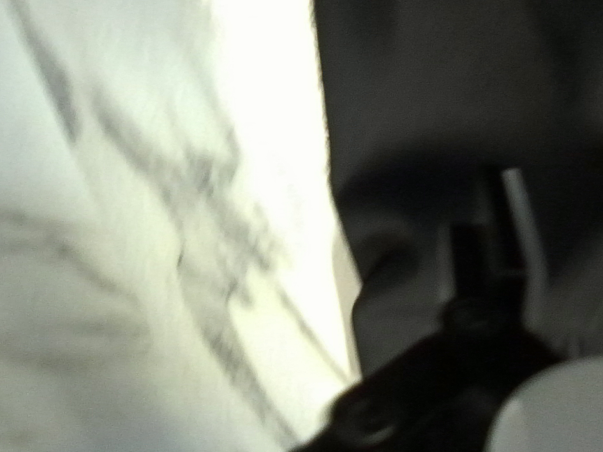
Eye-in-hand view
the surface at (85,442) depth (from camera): 376 mm
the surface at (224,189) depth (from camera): 240 mm
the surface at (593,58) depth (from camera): 171 mm
